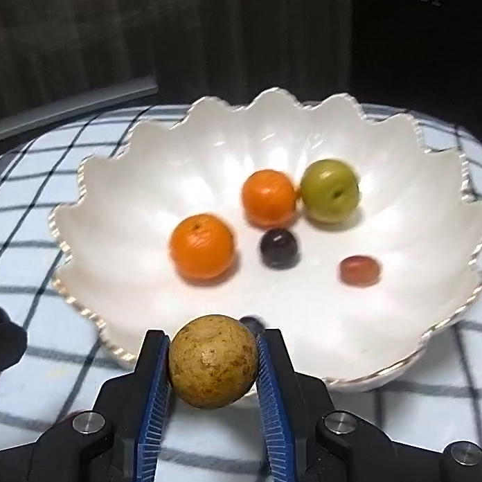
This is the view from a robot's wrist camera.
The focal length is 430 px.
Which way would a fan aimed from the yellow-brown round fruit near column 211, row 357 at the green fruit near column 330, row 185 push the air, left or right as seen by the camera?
right

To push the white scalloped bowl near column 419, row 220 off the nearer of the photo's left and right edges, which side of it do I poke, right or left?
left

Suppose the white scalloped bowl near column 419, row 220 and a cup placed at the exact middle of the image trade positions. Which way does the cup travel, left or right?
right

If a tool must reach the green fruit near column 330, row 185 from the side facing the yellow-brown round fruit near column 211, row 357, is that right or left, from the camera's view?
left

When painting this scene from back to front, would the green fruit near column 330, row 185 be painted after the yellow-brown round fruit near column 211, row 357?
no

